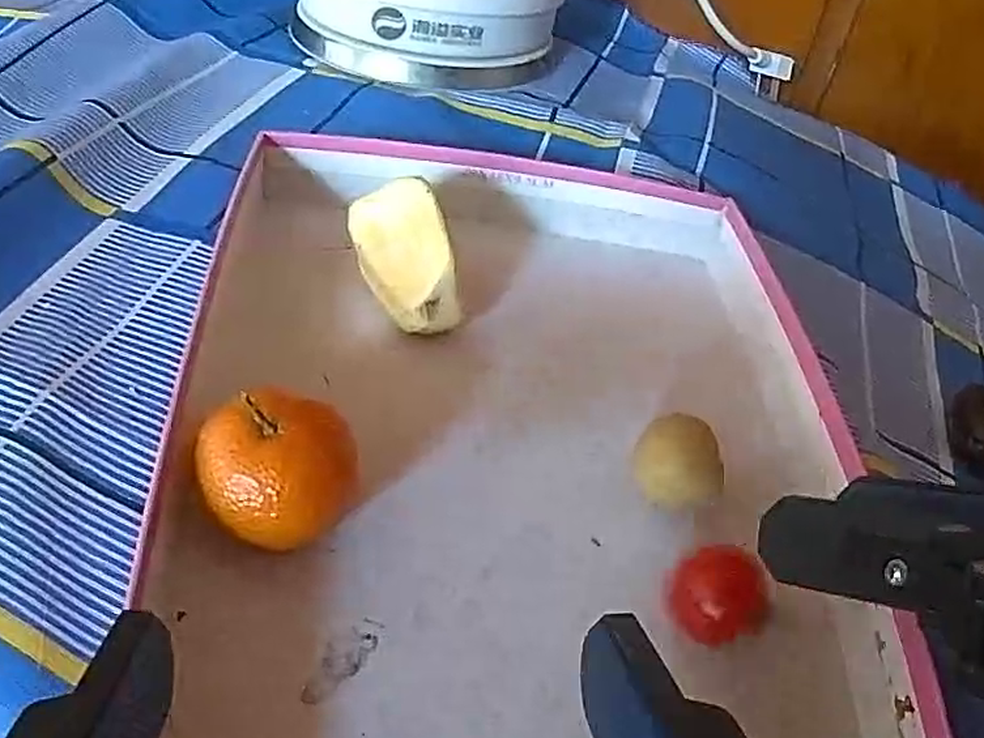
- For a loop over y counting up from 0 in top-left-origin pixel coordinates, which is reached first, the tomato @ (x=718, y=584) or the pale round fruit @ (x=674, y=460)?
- The pale round fruit.
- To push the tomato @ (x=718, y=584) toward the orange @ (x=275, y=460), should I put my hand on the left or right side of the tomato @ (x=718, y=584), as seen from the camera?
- Right.
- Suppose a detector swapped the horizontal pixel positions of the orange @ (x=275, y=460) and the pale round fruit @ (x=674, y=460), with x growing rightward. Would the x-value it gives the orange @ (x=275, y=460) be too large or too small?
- Too large.
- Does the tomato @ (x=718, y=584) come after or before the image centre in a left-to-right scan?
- After.
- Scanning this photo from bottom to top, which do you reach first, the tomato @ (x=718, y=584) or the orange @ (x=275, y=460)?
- The tomato.
